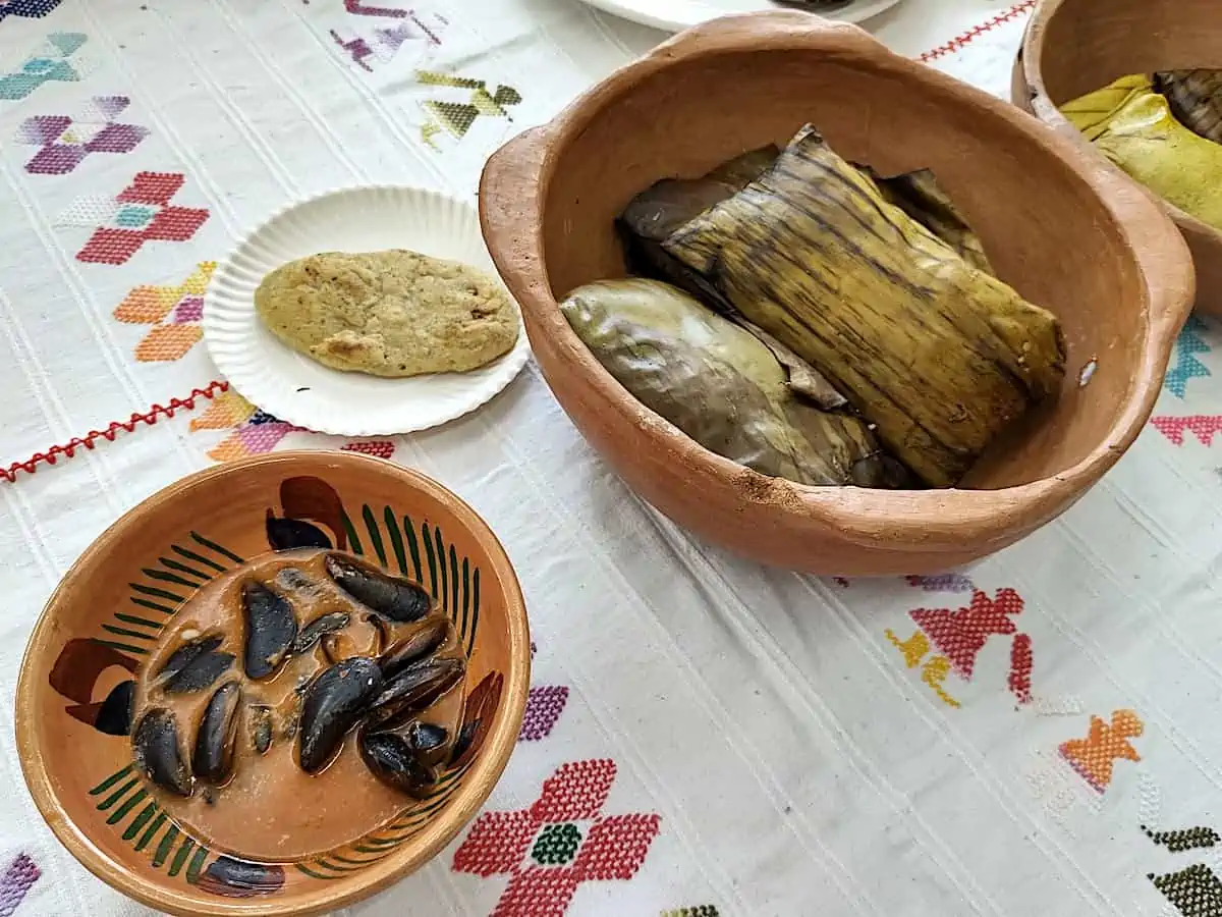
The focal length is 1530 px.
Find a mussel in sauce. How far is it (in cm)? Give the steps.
Location: (335, 708)
Edge pixels: (301, 768), (365, 656)
Apparent size = sqrt((365 - 301)**2 + (768 - 656)**2) = 129 px
Real size ~ 5.0 cm
Distance from the camera = focal length * real size / apparent size = 1530 * 5.0 / 129 = 59.3 cm
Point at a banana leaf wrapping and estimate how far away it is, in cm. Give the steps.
Location: (874, 306)
Edge pixels: (727, 200), (1020, 416)
Apparent size = sqrt((1020 - 727)**2 + (416 - 200)**2) = 364 px
Real size ~ 16.4 cm
Distance from the camera = focal length * real size / apparent size = 1530 * 16.4 / 364 = 68.9 cm
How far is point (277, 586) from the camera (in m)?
0.644
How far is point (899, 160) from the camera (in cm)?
75.3
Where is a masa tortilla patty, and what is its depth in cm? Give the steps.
Location: (389, 313)
Edge pixels: (255, 299), (515, 325)
Apparent size = sqrt((515 - 255)**2 + (325 - 299)**2) = 261 px
Real size ~ 12.8 cm
Distance from the camera = focal length * real size / apparent size = 1530 * 12.8 / 261 = 75.0 cm
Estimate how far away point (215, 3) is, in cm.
91.9
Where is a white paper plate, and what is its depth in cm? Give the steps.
Location: (316, 380)
Edge pixels: (208, 343), (499, 280)
Apparent size = sqrt((499 - 208)**2 + (343 - 280)**2) = 298 px
Real size ~ 14.5 cm
Distance from the camera = focal length * real size / apparent size = 1530 * 14.5 / 298 = 74.4 cm
